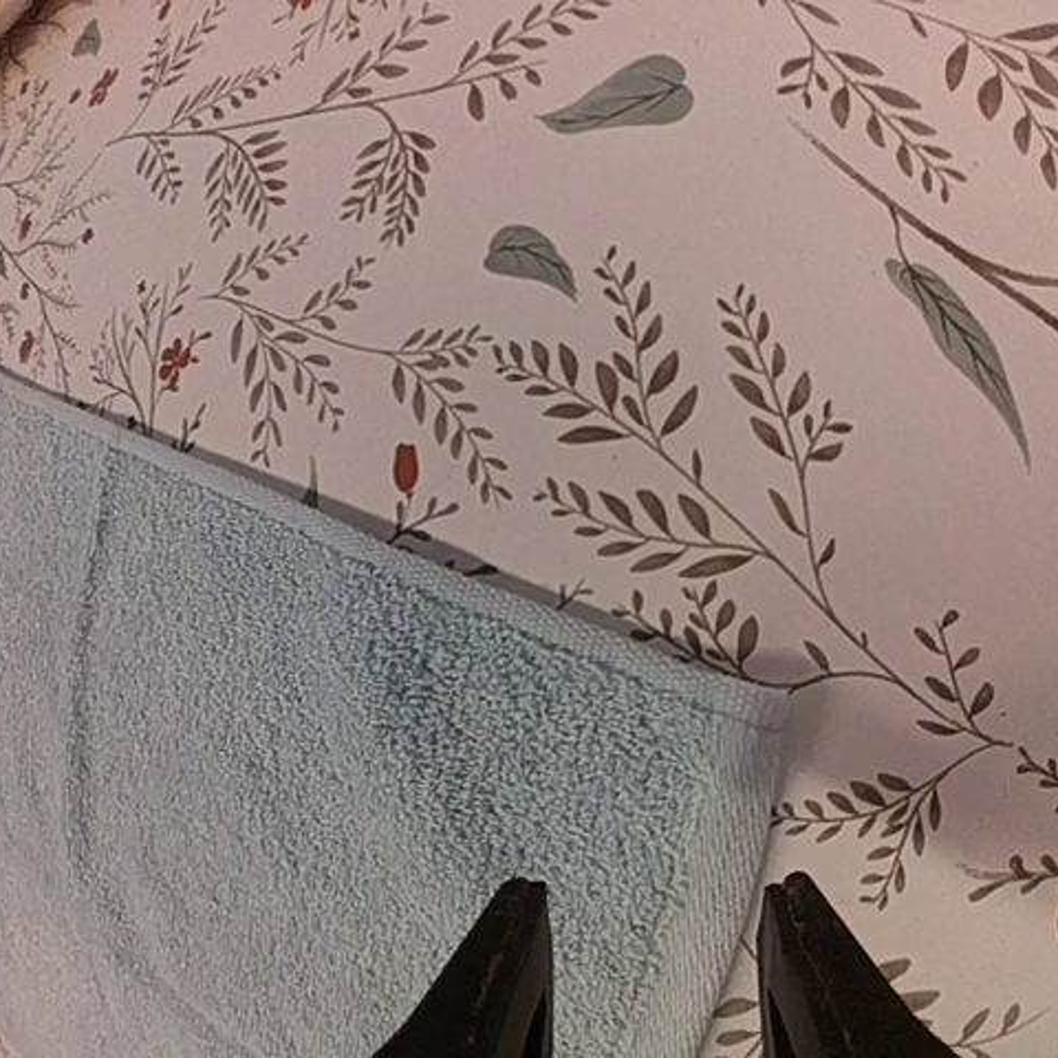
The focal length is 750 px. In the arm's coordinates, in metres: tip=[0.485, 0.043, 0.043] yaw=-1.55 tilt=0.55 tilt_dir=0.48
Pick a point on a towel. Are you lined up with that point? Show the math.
Towel: pixel (252, 748)
Where the gripper would land: (703, 825)
Offset right in the picture ≈ -0.108 m
Offset up in the picture ≈ 0.005 m
Picture right, in the arm's axes = (cos(yaw), sin(yaw)) = (cos(-1.55), sin(-1.55)) = (0.021, -1.000)
Picture up, in the arm's axes = (-sin(yaw), cos(yaw)) = (1.000, 0.021)
Move = offset right × picture right + offset up × picture up = -0.108 × (0.021, -1.000) + 0.005 × (1.000, 0.021) = (0.003, 0.108) m
Goal = tip + move = (0.485, 0.043) + (0.003, 0.108) = (0.488, 0.151) m
Distance to move = √(0.003² + 0.108²) = 0.108 m
Lined up (within 0.02 m)? 0.108 ≥ 0.02, so no
